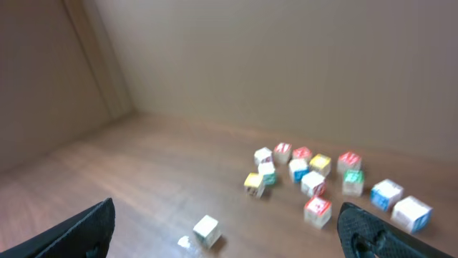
(1) Scanning the photo from top to bottom, which of the yellow cube at 320,162 or the bird-marked cube at 317,208 would you reach last?
Options: the bird-marked cube | the yellow cube
Solution: the bird-marked cube
(2) Which side, right or left, should the arm veer to avoid clipping the yellow cube at 320,162?
Options: right | left
Solution: left
(3) Would shoving the bird-marked cube at 317,208 rightward bring it closer to the middle of the picture?
Options: no | yes
Solution: no
(4) Which way, left or right, is the wrong direction to pan the camera to centre the bird-marked cube at 317,208?
Options: left | right
Solution: left
